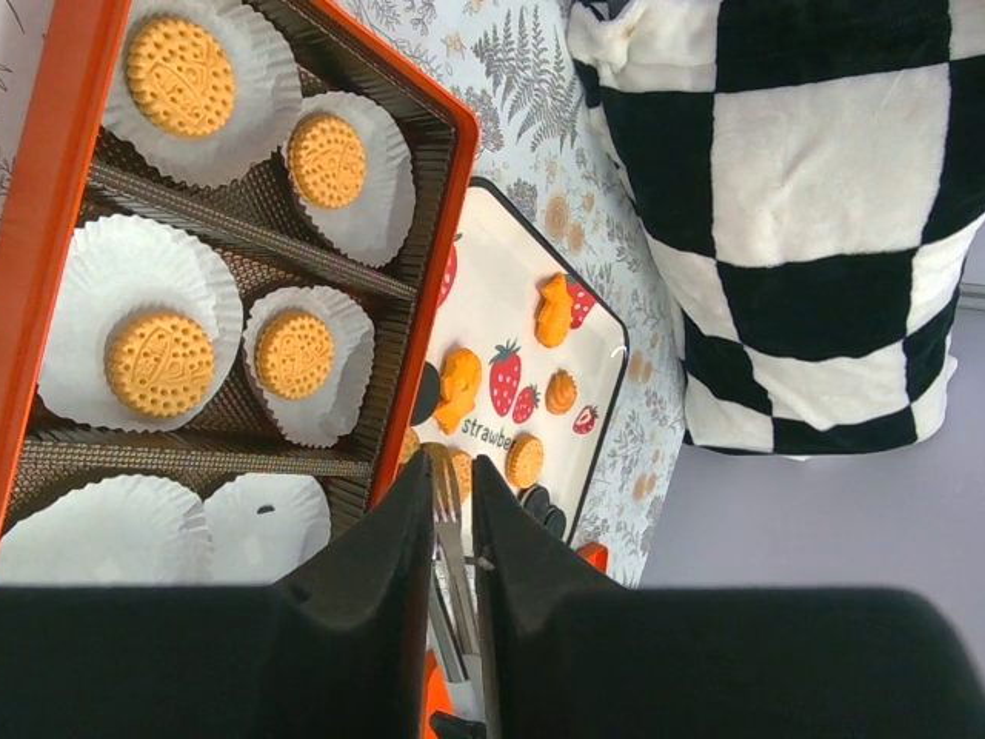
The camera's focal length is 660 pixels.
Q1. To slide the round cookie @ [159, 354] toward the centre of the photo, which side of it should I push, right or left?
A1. Left

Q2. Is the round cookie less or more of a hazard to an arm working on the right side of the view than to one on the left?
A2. Less

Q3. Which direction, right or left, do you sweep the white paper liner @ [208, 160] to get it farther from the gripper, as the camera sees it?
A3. Left

